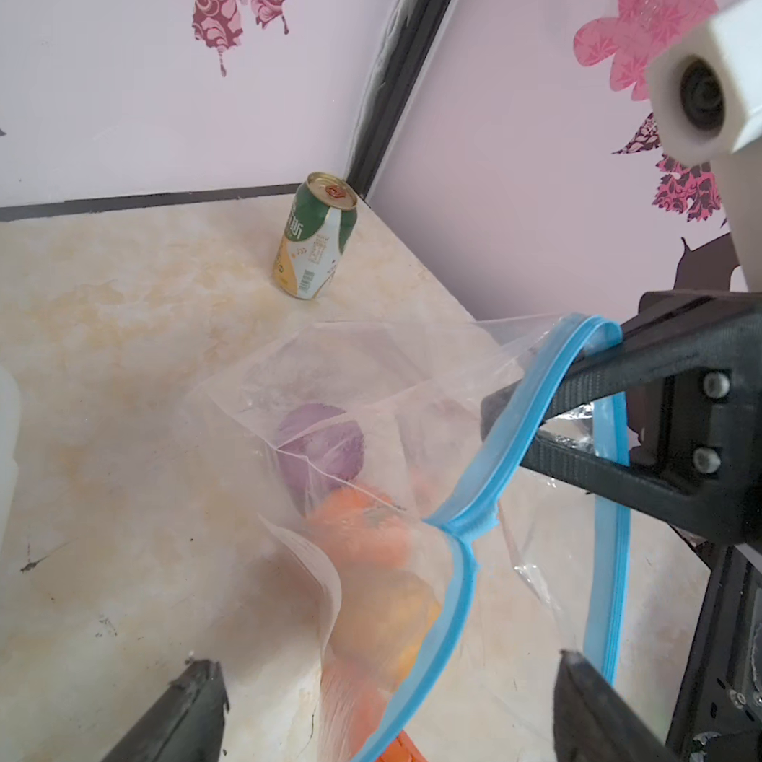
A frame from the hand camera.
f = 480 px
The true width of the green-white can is 63 millimeters.
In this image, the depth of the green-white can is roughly 484 millimeters.
